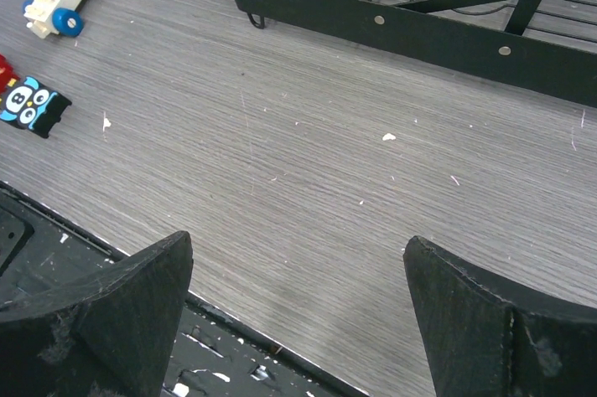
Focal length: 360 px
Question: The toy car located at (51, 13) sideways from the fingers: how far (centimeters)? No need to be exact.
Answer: left 27 centimeters

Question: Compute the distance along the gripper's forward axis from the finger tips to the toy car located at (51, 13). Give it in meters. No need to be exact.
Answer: approximately 0.32 meters

